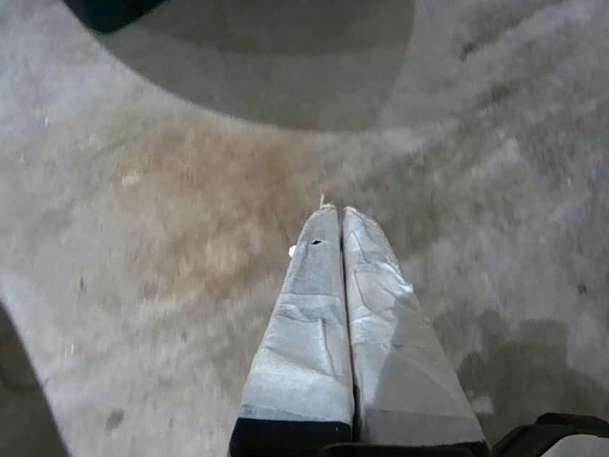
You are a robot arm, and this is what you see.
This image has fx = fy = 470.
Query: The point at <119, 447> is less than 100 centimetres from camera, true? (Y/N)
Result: Y
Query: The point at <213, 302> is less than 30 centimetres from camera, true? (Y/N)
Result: N
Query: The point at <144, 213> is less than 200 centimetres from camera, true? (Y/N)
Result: Y
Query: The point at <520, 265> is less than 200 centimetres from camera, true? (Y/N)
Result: Y
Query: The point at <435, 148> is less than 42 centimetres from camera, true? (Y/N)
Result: N
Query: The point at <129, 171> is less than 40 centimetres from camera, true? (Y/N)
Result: N
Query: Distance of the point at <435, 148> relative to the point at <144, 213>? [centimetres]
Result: 45.0
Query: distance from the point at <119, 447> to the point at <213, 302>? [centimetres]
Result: 22.0
